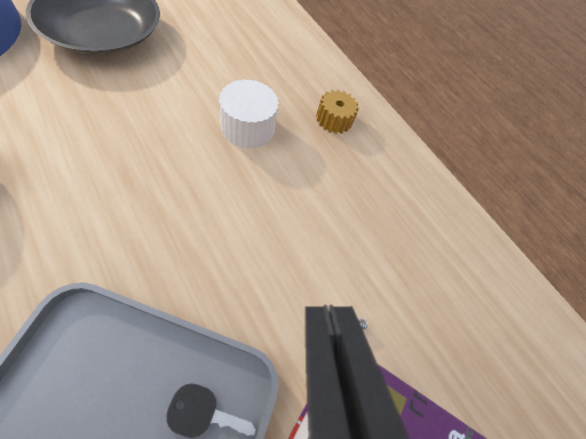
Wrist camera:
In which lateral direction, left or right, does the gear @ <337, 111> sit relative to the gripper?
right
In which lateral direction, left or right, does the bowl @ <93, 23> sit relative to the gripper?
left
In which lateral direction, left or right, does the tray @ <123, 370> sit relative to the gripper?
left
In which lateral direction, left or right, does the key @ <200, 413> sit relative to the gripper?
left
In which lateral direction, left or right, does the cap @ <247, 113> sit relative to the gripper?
left
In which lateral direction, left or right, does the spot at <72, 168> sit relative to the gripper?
left
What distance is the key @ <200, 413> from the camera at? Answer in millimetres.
144
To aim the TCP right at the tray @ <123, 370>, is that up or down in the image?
down
